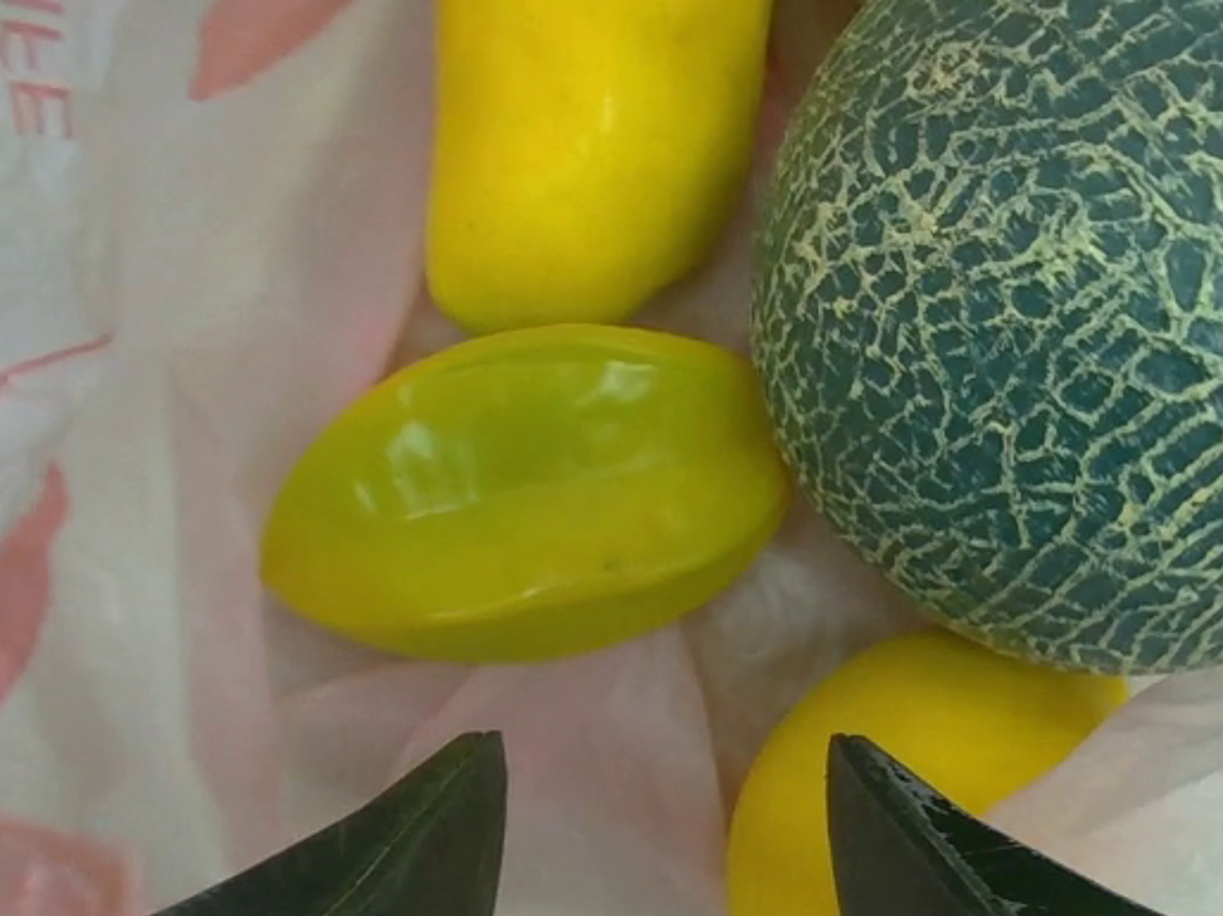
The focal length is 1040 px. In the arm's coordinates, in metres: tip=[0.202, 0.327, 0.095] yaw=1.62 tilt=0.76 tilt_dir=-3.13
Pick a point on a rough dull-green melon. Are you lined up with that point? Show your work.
Rough dull-green melon: pixel (1198, 251)
Going straight down, the gripper lands at: (660, 689)
Gap right in the picture ~ 0.059 m
Gap up in the picture ~ 0.064 m
Picture right, in the arm's axes = (cos(yaw), sin(yaw)) = (cos(1.62), sin(1.62)) = (-0.049, 0.999)
Picture up, in the arm's axes = (-sin(yaw), cos(yaw)) = (-0.999, -0.049)
Move = gap right * picture right + gap up * picture up = 0.059 * (-0.049, 0.999) + 0.064 * (-0.999, -0.049) = (-0.067, 0.056) m
Goal = tip + move = (0.202, 0.327) + (-0.067, 0.056) = (0.135, 0.383) m
Length of the move = sqrt((-0.067)**2 + 0.056**2) = 0.087 m
Lined up (within 0.02 m)? 0.087 >= 0.02, so no
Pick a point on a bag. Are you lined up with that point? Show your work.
Bag: pixel (41, 215)
Going straight down, the gripper lands at: (660, 689)
Gap right in the picture ~ -0.129 m
Gap up in the picture ~ 0.100 m
Picture right, in the arm's axes = (cos(yaw), sin(yaw)) = (cos(1.62), sin(1.62)) = (-0.049, 0.999)
Picture up, in the arm's axes = (-sin(yaw), cos(yaw)) = (-0.999, -0.049)
Move = gap right * picture right + gap up * picture up = -0.129 * (-0.049, 0.999) + 0.100 * (-0.999, -0.049) = (-0.094, -0.134) m
Goal = tip + move = (0.202, 0.327) + (-0.094, -0.134) = (0.108, 0.193) m
Length of the move = sqrt((-0.094)**2 + (-0.134)**2) = 0.164 m
Lined up (within 0.02 m)? 0.164 >= 0.02, so no
